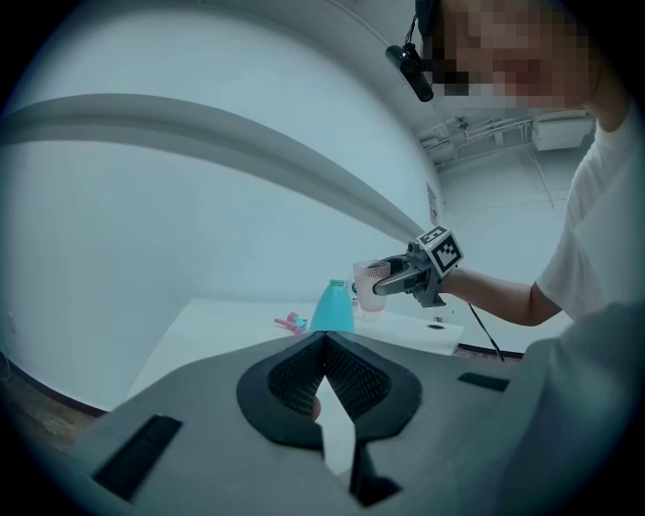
is the container at (330, 308) nearer to camera compared to the cup at (370, 284)
Answer yes or no.
Answer:
Yes
is the spot at (439, 243) nearer to camera compared to the spot at (229, 272)
Answer yes or no.
Answer:
Yes
is the spot at (425, 330) nearer to camera compared to the spot at (460, 256)
Answer yes or no.
Answer:
No
is the spot at (205, 191) nearer to camera compared to the spot at (440, 173)
Answer yes or no.
Answer:
Yes
For this image, determine the depth of the spot at (188, 181). Give it in millimeters. A rough figure will do.
Answer:
That's 480 mm.
I'm wondering how far the cup at (370, 284) is from the container at (330, 308). Give it in millimeters. A rough figure will do.
Answer:
Around 100 mm, point to point.
Find the distance between the spot at (425, 330) and the spot at (440, 173). Give it in millimeters. A rough figure will do.
Answer:
It comes to 3025 mm.
